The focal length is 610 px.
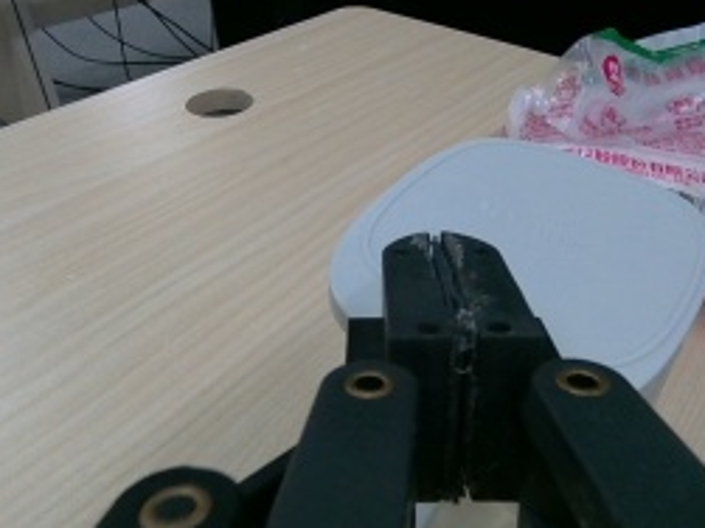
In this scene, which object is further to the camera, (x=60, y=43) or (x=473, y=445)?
(x=60, y=43)

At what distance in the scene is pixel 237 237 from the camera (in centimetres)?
40.1

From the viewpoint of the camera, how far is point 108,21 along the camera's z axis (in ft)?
4.664

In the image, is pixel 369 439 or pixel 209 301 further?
pixel 209 301

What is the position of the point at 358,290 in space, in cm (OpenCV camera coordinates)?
(0.2, 0.7, 15.9)

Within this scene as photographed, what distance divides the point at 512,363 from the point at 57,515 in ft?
0.822

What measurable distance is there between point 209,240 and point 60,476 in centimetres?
17.1

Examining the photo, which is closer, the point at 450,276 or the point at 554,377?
the point at 554,377

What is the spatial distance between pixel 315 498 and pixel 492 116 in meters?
0.415

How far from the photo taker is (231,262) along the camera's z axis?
37.9 centimetres

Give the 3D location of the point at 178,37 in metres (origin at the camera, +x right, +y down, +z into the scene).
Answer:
(-0.440, -0.574, 1.541)

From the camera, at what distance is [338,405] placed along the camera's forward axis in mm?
73

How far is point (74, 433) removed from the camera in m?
0.302

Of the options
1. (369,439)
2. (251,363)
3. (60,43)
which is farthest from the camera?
(60,43)

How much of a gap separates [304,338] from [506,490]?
0.224 metres

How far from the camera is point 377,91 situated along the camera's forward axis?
1.733 feet

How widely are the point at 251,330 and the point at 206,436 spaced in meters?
0.065

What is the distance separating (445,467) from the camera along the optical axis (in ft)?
0.293

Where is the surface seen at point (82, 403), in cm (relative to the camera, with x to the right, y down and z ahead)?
(-13.6, 7.0, 31.7)

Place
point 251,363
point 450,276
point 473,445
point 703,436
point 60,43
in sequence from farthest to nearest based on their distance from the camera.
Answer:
1. point 60,43
2. point 251,363
3. point 703,436
4. point 450,276
5. point 473,445

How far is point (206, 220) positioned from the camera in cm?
42.9

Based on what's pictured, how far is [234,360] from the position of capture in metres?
0.310
